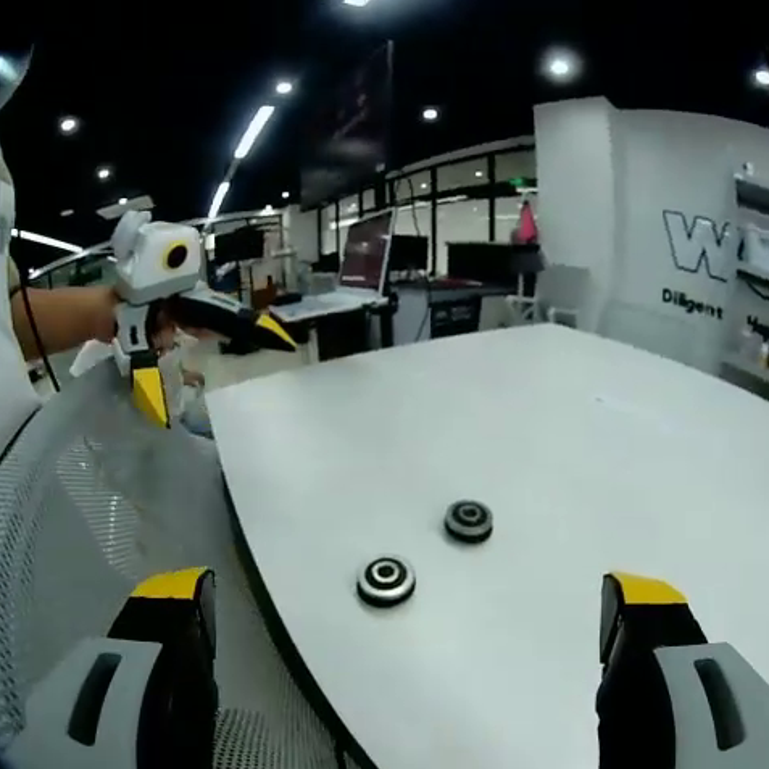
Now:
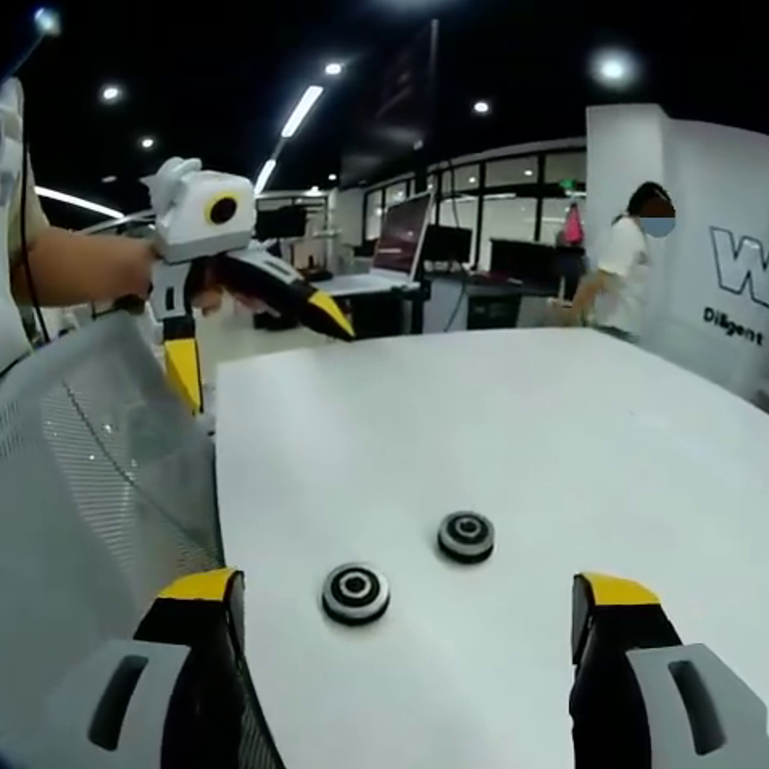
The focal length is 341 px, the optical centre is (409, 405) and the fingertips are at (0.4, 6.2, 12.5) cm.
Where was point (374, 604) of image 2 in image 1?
[402, 587]
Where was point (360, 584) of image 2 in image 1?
[389, 571]
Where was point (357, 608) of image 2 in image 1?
[388, 591]
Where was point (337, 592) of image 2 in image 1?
[371, 579]
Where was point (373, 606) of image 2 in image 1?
[401, 589]
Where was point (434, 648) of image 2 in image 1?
[457, 618]
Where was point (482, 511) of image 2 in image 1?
[480, 499]
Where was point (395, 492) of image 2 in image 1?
[399, 490]
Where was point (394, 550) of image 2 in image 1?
[408, 538]
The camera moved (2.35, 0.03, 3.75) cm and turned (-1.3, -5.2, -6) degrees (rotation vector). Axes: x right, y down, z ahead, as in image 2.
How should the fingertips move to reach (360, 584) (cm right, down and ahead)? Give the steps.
In image 1: (389, 571)
Lens distortion: large, but it mostly cancels out here
Without the rotation = (389, 571) rotated by (1.3, 5.2, 6) degrees = (403, 560)
Disparity in x = 403 − 360 = 43 px
Pixels from centre = 403 − 409 = -6 px
Depth = (focal length × move right − pixels from centre × move ahead) / disparity = (341 × 2.35 − (-6) × 3.75) / 43 = (801.35 − (-22.5)) / 43 = 823.85 / 43 = 19.2 cm
Right of the camera ≈ -3.1 cm
Down from the camera ≈ 11.3 cm
From the fingertips = (right, down, depth) − fingertips = (-3.1, 11.3, 19.2) − (0.4, 6.2, 12.5) = (-3.5, 5.1, 6.7) cm
Is that point where the fingertips would close? no
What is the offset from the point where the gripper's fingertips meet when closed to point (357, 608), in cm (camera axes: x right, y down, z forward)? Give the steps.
In image 1: (388, 591)
Lens distortion: too large to triangulate
Depth ≈ 17.7 cm
Right of the camera ≈ -3.1 cm
Down from the camera ≈ 12.2 cm
From the fingertips = (right, down, depth) − fingertips = (-3.1, 12.2, 17.7) − (0.4, 6.2, 12.5) = (-3.5, 6.0, 5.2) cm
Is that point where the fingertips would close? no
